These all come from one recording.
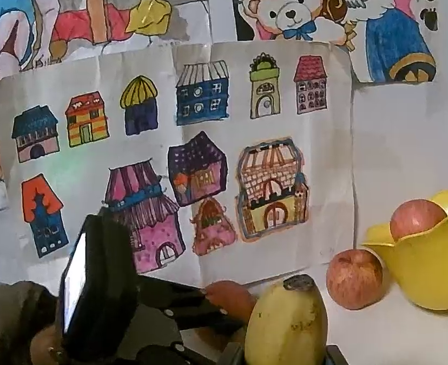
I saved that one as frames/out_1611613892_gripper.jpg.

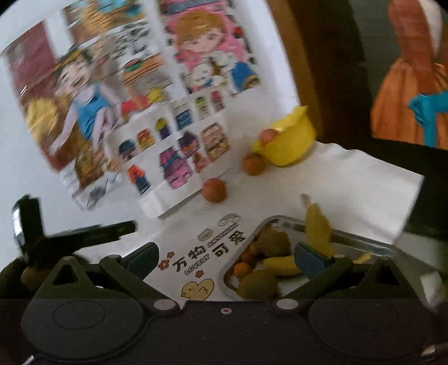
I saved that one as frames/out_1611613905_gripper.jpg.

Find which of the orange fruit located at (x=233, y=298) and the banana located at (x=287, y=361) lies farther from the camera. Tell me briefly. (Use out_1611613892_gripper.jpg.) My answer is the orange fruit.
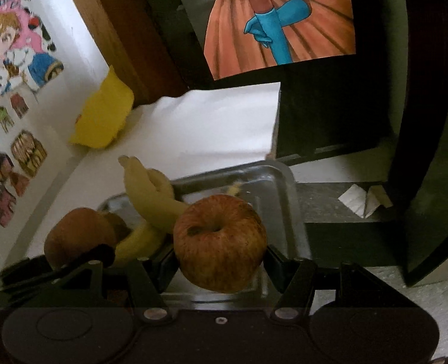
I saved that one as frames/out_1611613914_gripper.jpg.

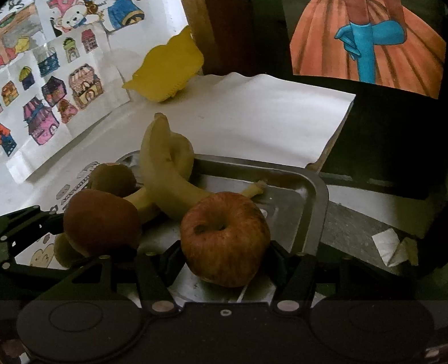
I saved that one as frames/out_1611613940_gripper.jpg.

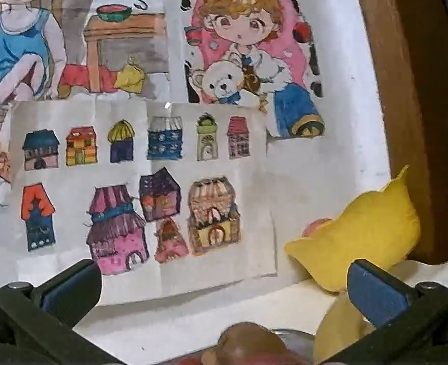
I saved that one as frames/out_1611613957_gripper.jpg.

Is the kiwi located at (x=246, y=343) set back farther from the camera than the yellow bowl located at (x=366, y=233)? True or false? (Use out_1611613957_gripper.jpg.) false
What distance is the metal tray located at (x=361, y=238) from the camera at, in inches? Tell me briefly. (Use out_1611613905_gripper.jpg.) The depth is 12.5 inches.
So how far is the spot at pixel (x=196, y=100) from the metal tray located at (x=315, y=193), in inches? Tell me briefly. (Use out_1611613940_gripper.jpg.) That's roughly 14.1 inches.
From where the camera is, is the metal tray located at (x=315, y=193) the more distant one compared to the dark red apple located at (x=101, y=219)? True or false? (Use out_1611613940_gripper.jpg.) true
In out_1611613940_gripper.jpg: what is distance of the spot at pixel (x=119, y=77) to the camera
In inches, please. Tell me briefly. The depth is 18.3 inches.
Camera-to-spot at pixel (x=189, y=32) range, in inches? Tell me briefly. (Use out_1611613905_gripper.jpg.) The depth is 17.1 inches.
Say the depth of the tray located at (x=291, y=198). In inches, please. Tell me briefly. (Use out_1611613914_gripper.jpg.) It's about 8.9 inches away.
